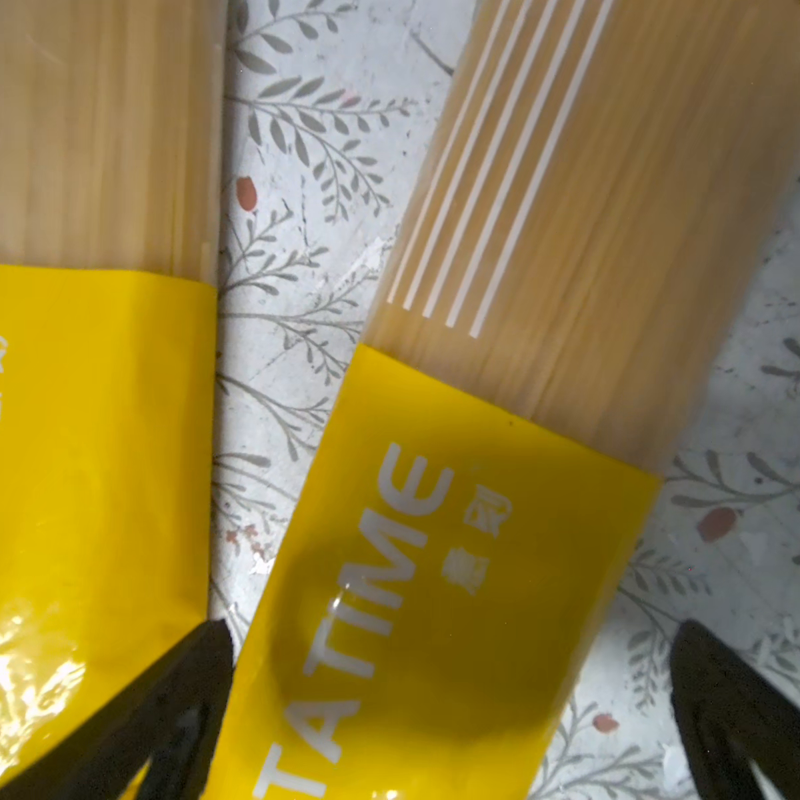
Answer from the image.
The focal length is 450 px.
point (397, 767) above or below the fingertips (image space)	below
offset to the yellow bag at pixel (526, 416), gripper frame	2 centimetres to the right, 4 centimetres up and 2 centimetres forward
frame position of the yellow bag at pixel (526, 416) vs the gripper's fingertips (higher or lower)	higher
